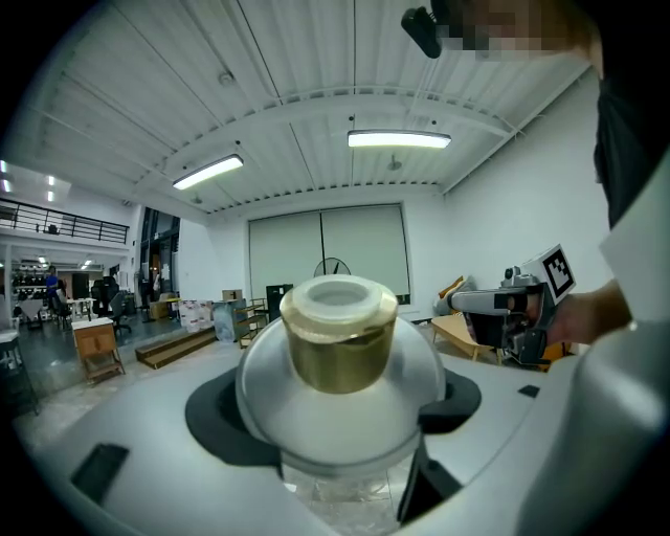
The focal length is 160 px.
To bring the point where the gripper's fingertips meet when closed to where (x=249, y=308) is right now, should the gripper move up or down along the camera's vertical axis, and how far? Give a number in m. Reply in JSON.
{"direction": "down", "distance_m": 0.687}

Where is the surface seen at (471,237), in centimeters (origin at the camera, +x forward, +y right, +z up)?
(242.7, 251.1, 60.1)

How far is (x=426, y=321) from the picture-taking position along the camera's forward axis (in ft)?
9.729

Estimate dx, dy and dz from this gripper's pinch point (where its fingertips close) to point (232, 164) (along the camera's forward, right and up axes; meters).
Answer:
(1.411, -1.286, 1.328)

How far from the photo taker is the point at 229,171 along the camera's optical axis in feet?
6.696

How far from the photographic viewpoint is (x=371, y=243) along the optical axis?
10.832 ft

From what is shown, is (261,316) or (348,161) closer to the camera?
(348,161)

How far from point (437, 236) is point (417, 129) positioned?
2133 millimetres

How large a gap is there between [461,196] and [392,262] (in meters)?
1.991

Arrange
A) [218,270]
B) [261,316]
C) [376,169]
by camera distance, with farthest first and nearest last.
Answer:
[218,270]
[261,316]
[376,169]

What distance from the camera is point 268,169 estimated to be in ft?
7.279

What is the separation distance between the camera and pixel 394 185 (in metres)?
3.038

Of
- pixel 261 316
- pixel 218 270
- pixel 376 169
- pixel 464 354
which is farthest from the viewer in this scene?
pixel 218 270

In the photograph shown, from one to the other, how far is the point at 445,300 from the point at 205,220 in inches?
220.64

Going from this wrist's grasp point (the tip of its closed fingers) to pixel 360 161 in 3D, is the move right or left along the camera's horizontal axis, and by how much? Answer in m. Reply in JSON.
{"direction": "right", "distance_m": 0.366}

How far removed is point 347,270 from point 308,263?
4.112 ft

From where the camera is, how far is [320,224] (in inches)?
133.89

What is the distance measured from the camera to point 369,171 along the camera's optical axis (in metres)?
2.566

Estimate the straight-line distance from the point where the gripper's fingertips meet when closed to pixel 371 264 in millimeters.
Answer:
3253

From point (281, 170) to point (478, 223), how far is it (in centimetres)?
354.4

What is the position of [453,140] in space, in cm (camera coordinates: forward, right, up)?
(161.2, 168.8, 187.0)

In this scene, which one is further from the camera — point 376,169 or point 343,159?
point 376,169

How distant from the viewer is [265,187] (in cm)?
276.4

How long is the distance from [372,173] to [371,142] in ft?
4.159

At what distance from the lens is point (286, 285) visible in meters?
2.833

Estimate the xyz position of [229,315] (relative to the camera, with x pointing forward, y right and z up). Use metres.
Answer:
(2.679, -2.101, -0.910)

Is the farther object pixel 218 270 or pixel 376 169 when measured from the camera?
pixel 218 270
